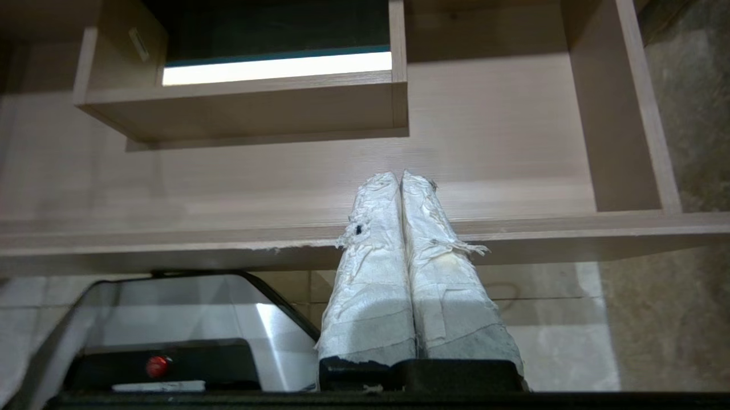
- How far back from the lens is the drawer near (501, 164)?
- Approximately 0.521 metres.
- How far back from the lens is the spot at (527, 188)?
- Approximately 0.510 metres.
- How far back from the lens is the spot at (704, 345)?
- Approximately 0.490 metres.
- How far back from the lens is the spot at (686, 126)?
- Approximately 0.491 metres.
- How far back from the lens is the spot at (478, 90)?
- Approximately 0.551 metres.
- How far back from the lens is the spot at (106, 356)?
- Approximately 0.511 metres.
